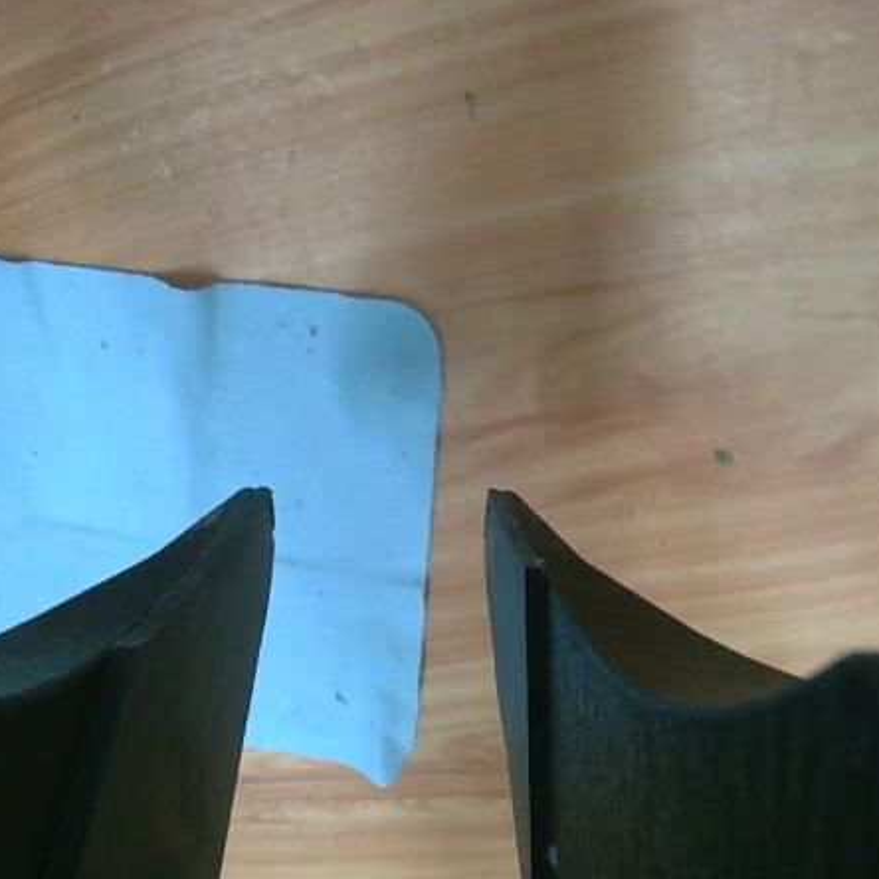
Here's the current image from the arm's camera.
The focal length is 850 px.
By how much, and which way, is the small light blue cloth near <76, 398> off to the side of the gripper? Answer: left: 67 millimetres
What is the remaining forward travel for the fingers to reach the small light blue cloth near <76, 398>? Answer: approximately 38 millimetres
